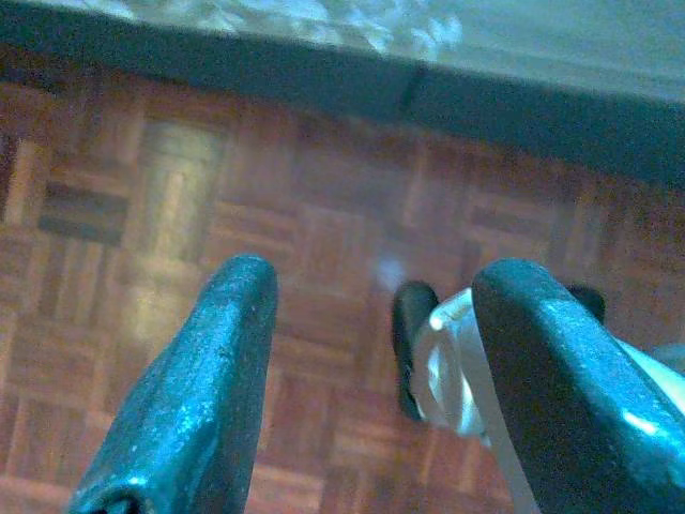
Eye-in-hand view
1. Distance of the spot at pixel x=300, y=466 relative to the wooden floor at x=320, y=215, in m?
That's roughly 0.391 m.
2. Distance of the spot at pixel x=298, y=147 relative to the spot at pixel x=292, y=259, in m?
That's roughly 0.170 m.
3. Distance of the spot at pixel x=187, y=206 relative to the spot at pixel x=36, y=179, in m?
That's roughly 0.242 m.
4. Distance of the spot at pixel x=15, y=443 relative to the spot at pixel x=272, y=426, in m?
That's roughly 0.406 m.
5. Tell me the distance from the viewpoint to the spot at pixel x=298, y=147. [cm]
Roughly 64.4 cm from the viewpoint.
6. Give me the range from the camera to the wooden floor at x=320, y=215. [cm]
Roughly 64.7 cm from the viewpoint.
